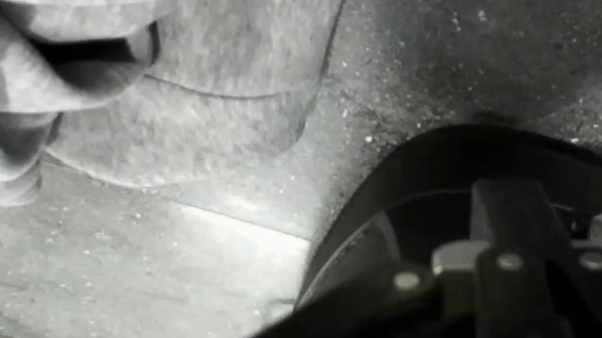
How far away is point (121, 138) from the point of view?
0.298m

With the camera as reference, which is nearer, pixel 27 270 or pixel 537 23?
pixel 537 23

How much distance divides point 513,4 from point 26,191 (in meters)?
0.240

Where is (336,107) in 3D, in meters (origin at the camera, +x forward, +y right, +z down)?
(0.332, 0.016, -0.028)

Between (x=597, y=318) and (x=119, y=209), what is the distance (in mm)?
352

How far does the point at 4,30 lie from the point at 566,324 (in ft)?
0.582

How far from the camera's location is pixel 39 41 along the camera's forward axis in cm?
23.9

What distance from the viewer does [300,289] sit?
428mm

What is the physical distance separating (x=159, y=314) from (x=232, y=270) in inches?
3.32

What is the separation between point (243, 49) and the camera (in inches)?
10.59

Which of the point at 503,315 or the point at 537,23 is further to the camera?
the point at 537,23

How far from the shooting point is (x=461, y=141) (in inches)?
12.30

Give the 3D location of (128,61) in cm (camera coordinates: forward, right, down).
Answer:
(26.3, -5.9, -3.7)

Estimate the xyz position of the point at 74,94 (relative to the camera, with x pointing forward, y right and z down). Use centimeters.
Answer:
(23.8, -7.0, -2.4)

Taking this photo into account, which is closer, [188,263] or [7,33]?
[7,33]

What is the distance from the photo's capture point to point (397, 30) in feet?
0.966

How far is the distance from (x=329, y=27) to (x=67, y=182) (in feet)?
0.683

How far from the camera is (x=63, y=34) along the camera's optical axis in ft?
0.758

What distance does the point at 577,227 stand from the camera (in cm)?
26.9

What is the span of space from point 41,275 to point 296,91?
0.287 m

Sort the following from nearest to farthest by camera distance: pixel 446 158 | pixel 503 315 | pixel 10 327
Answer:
pixel 503 315
pixel 446 158
pixel 10 327

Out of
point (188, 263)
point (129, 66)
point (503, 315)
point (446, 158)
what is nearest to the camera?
point (503, 315)

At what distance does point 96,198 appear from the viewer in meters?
0.426
